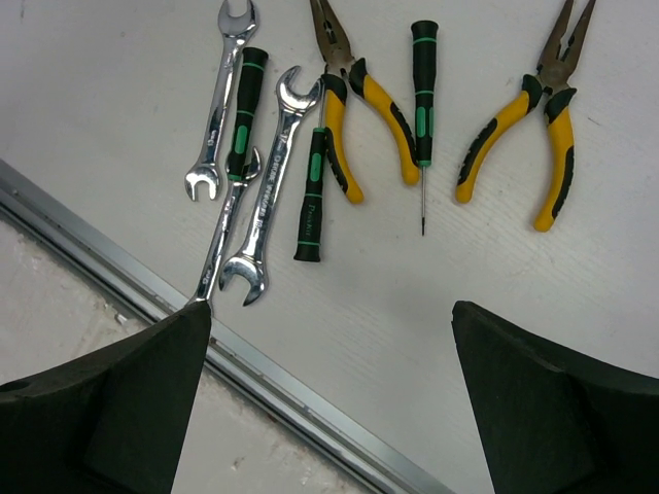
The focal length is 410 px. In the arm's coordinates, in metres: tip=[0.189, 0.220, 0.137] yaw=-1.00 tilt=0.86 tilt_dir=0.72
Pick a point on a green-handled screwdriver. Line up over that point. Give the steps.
Green-handled screwdriver: at (424, 30)
Going straight down, the gripper lands at: (366, 283)
Offset right in the image ≈ 0.044 m
Offset up in the image ≈ 0.174 m
Image right, in the arm's axes = (cos(yaw), sin(yaw)) = (cos(-1.00), sin(-1.00)) = (0.540, -0.841)
Image up, in the arm's axes = (-sin(yaw), cos(yaw)) = (0.841, 0.540)
Move = offset right · image right + offset up · image up = 0.044 · (0.540, -0.841) + 0.174 · (0.841, 0.540) = (0.170, 0.057) m
Goal = tip + move = (0.189, 0.220) + (0.170, 0.057) = (0.359, 0.277) m
Length of the move = √(0.170² + 0.057²) = 0.179 m
Lined up to begin with (within 0.02 m)? 0.179 ≥ 0.02, so no
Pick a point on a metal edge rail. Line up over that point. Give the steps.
Metal edge rail: at (142, 295)
Going straight down, the gripper lands at: (366, 283)
Offset right in the image ≈ -0.186 m
Offset up in the image ≈ -0.012 m
Image right, in the arm's axes = (cos(yaw), sin(yaw)) = (cos(-1.00), sin(-1.00)) = (0.540, -0.841)
Image up, in the arm's axes = (-sin(yaw), cos(yaw)) = (0.841, 0.540)
Move = offset right · image right + offset up · image up = -0.186 · (0.540, -0.841) + (-0.012) · (0.841, 0.540) = (-0.111, 0.150) m
Goal = tip + move = (0.189, 0.220) + (-0.111, 0.150) = (0.078, 0.370) m
Length of the move = √((-0.111)² + 0.150²) = 0.187 m
Lined up to begin with (within 0.02 m)? 0.187 ≥ 0.02, so no
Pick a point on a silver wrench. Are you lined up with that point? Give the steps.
Silver wrench: at (248, 262)
Going straight down, the gripper lands at: (366, 283)
Offset right in the image ≈ -0.090 m
Offset up in the image ≈ 0.016 m
Image right, in the arm's axes = (cos(yaw), sin(yaw)) = (cos(-1.00), sin(-1.00)) = (0.540, -0.841)
Image up, in the arm's axes = (-sin(yaw), cos(yaw)) = (0.841, 0.540)
Move = offset right · image right + offset up · image up = -0.090 · (0.540, -0.841) + 0.016 · (0.841, 0.540) = (-0.035, 0.084) m
Goal = tip + move = (0.189, 0.220) + (-0.035, 0.084) = (0.154, 0.304) m
Length of the move = √((-0.035)² + 0.084²) = 0.091 m
Lined up (within 0.02 m)? 0.091 ≥ 0.02, so no
